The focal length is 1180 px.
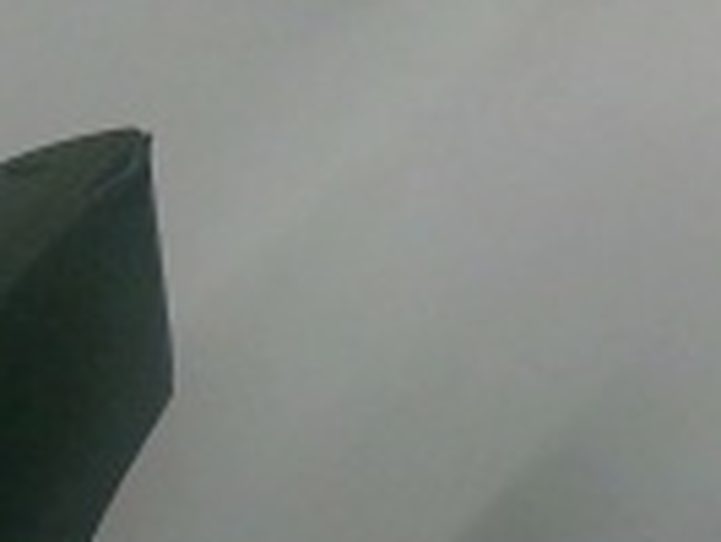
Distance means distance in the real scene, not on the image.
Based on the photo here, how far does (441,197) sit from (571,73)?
2.8cm

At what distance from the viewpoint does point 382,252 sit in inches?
6.02

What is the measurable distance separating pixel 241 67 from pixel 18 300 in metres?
0.097

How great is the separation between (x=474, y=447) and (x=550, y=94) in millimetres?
54

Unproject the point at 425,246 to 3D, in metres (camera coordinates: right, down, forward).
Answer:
(0.009, -0.003, 0.152)

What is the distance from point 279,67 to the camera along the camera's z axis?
0.174 metres

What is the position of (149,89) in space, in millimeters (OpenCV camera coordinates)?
(-30, -26, 176)

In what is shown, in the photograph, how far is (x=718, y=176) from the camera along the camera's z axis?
0.150m

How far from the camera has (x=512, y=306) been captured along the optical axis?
5.71 inches

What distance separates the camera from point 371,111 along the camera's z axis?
0.546 ft

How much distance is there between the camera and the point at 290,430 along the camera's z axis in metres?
0.141

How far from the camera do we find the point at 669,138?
15.5 cm

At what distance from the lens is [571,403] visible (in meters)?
0.136

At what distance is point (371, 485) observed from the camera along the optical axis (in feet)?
0.445

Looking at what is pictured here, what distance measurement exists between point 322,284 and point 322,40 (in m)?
0.043

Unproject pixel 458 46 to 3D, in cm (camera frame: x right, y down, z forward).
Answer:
(1.5, -3.3, 17.1)

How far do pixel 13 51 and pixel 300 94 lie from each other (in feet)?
0.152

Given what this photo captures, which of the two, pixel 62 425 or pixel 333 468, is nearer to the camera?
pixel 62 425

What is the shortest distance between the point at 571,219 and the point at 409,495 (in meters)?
0.042
